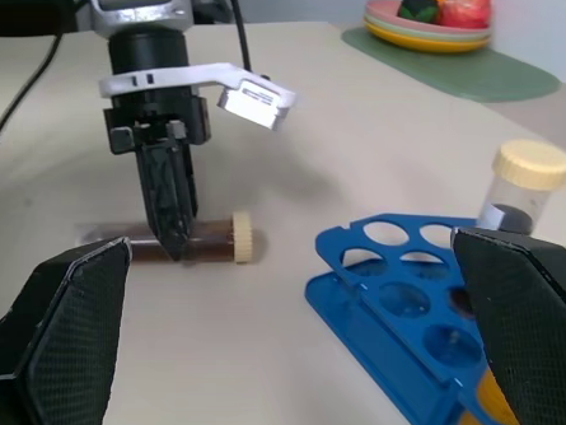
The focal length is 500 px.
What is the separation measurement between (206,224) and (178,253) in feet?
0.096

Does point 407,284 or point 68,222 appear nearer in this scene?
point 407,284

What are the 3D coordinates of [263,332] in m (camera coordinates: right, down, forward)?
(-0.011, 0.072, 0.294)

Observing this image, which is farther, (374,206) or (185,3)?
(374,206)

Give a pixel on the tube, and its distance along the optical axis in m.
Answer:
(213,244), 0.334 m

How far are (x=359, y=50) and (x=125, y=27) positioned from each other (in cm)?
54.2

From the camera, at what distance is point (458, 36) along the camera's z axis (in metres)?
0.748

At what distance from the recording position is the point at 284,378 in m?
0.268

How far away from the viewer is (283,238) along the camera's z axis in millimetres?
368

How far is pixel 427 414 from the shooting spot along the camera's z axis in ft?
0.781

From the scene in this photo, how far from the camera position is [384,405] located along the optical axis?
0.855 feet

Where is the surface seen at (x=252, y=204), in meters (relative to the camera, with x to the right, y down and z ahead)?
(-0.024, -0.006, 0.400)

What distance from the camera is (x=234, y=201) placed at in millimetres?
401

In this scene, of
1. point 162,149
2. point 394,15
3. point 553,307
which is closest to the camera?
point 553,307

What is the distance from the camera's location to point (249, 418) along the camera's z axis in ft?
0.806

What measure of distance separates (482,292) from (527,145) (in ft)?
0.644

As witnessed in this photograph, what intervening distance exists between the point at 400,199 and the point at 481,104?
0.277 metres

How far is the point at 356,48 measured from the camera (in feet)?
2.578
